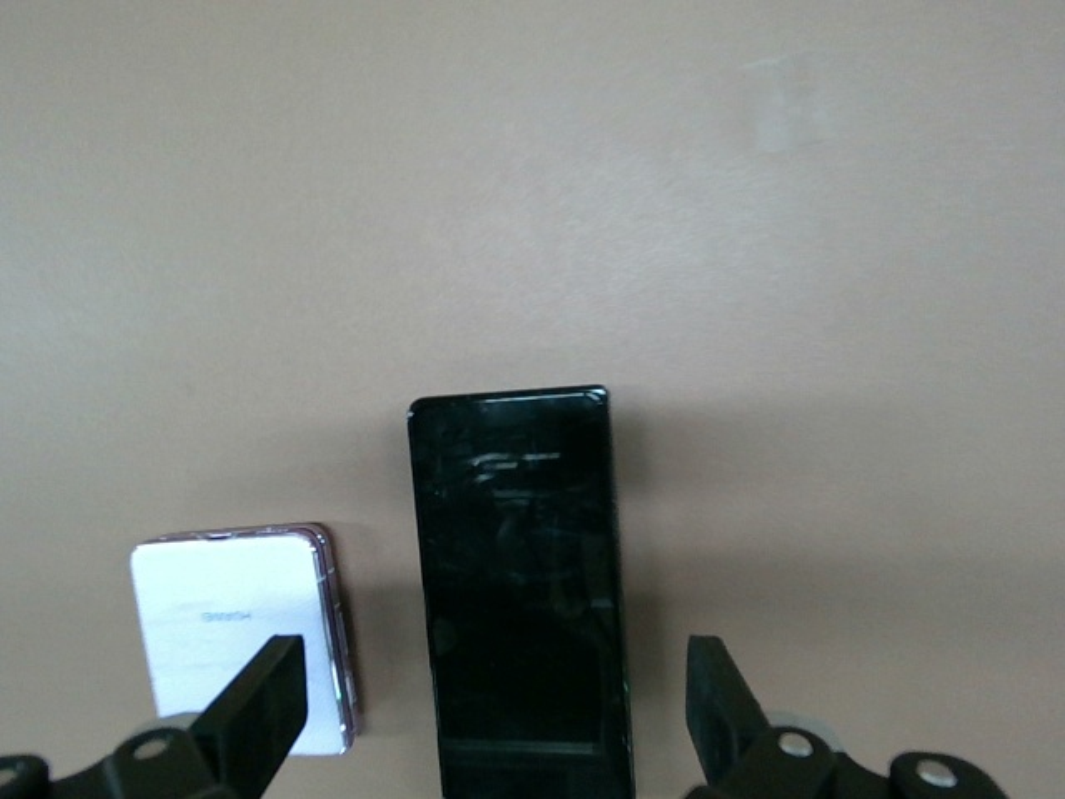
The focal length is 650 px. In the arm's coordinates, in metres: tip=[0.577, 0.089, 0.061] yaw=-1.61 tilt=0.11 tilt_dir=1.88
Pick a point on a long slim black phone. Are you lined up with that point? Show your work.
Long slim black phone: at (518, 583)
Spot straight below the gripper: (525, 566)
Offset right in the picture ≈ -0.003 m
Offset up in the picture ≈ -0.006 m
Picture right, in the arm's axes = (cos(yaw), sin(yaw)) = (cos(-1.61), sin(-1.61)) = (-0.039, -0.999)
Picture up, in the arm's axes = (-sin(yaw), cos(yaw)) = (0.999, -0.039)
Move = offset right * picture right + offset up * picture up = -0.003 * (-0.039, -0.999) + (-0.006) * (0.999, -0.039) = (-0.006, 0.003) m
New position = tip + move = (0.577, 0.089) + (-0.006, 0.003) = (0.571, 0.092) m
Distance to move = sqrt((-0.006)^2 + 0.003^2) = 0.007 m
Lined up (within 0.02 m)? 0.007 < 0.02, so yes
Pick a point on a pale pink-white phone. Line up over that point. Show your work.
Pale pink-white phone: at (235, 625)
Spot straight below the gripper: (525, 566)
Offset right in the picture ≈ -0.109 m
Offset up in the picture ≈ -0.025 m
Picture right, in the arm's axes = (cos(yaw), sin(yaw)) = (cos(-1.61), sin(-1.61)) = (-0.039, -0.999)
Picture up, in the arm's axes = (-sin(yaw), cos(yaw)) = (0.999, -0.039)
Move = offset right * picture right + offset up * picture up = -0.109 * (-0.039, -0.999) + (-0.025) * (0.999, -0.039) = (-0.021, 0.110) m
New position = tip + move = (0.577, 0.089) + (-0.021, 0.110) = (0.556, 0.199) m
Distance to move = sqrt((-0.021)^2 + 0.110^2) = 0.112 m
Lined up to begin with (within 0.02 m)? 0.112 >= 0.02, so no
